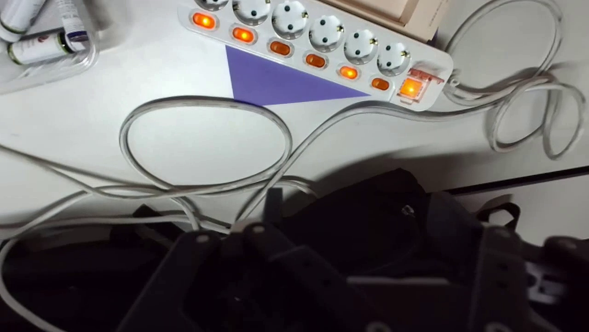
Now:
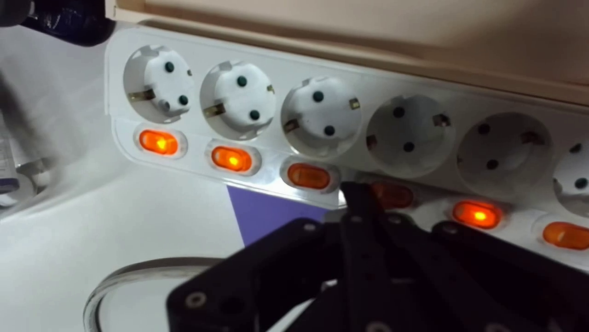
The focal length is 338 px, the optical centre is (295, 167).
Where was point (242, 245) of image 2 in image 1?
[230, 89]
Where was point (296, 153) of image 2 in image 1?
[276, 35]
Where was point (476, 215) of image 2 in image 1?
[348, 72]
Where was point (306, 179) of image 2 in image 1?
[279, 49]
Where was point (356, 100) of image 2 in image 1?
[306, 13]
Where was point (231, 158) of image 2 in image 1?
[243, 34]
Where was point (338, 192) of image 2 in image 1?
[292, 57]
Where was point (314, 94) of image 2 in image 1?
[285, 7]
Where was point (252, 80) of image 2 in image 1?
out of view
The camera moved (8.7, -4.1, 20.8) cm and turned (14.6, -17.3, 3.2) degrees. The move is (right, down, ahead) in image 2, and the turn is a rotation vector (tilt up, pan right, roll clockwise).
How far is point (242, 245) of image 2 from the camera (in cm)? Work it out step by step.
In image 1: (230, 89)
Lens distortion: small
Without the rotation = (230, 89) rotated by (-14.6, 17.3, -3.2) degrees = (332, 178)
Disparity in x = 332 - 242 = 90 px
Pixels from centre = 332 - 295 = 37 px
Depth = (focal length * move right - pixels from centre * move ahead) / disparity = (338 * 8.7 - 37 * 20.8) / 90 = (2940.6 - 769.6) / 90 = 2171 / 90 = 24.1 cm
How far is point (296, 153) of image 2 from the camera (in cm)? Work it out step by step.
In image 1: (276, 35)
Lens distortion: small
Without the rotation = (276, 35) rotated by (-14.6, 17.3, -3.2) degrees = (373, 124)
Disparity in x = 373 - 296 = 77 px
Pixels from centre = 373 - 295 = 78 px
Depth = (focal length * move right - pixels from centre * move ahead) / disparity = (338 * 8.7 - 78 * 20.8) / 77 = (2940.6 - 1622.4) / 77 = 1318.2 / 77 = 17.1 cm
